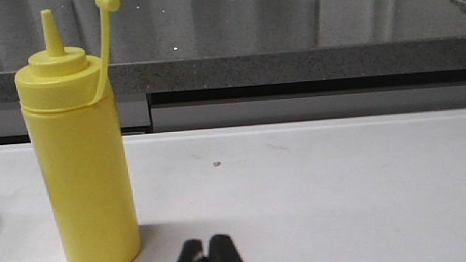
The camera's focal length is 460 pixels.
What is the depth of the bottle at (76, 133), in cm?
31.2
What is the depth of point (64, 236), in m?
0.36
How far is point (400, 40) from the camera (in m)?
0.55
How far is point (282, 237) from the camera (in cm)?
39.7
